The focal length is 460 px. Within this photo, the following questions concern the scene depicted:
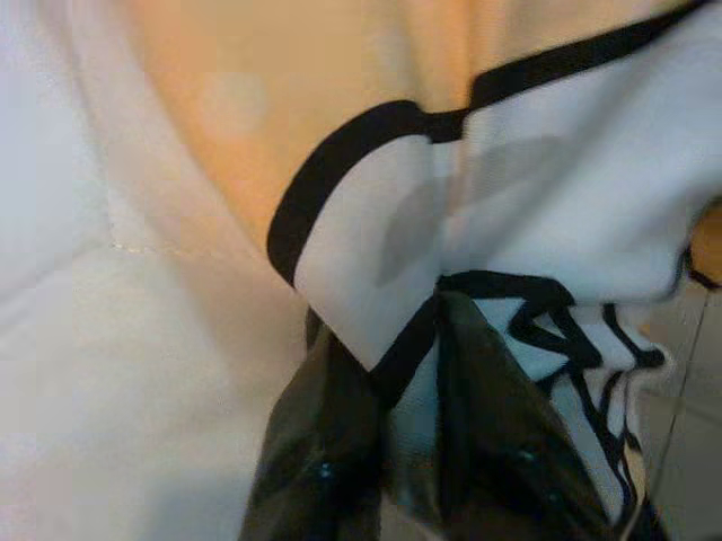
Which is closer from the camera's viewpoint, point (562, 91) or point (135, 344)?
point (562, 91)

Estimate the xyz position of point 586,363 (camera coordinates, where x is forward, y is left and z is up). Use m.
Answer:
(0.099, -0.048, -0.020)

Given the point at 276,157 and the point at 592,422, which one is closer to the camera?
the point at 276,157

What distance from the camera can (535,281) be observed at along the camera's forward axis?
9.5cm

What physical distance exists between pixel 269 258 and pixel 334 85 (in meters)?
0.027

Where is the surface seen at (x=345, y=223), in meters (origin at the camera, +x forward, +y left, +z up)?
(0.064, 0.003, 0.007)

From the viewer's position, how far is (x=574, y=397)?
98mm

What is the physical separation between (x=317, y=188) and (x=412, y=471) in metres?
0.046

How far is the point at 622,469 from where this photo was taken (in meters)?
0.104

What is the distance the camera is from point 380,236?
0.221 feet

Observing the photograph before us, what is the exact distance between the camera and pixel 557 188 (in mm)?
89

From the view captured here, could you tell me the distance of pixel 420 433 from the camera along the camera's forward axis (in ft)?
0.238

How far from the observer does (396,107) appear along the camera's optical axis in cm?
6.9

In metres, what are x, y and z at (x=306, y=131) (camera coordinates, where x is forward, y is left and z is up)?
(0.064, 0.008, 0.020)

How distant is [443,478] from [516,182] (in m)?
0.055

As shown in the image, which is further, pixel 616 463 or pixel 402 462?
pixel 616 463

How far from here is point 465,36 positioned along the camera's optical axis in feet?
0.261

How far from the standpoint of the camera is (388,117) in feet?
0.222

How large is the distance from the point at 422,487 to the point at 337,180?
0.050 metres
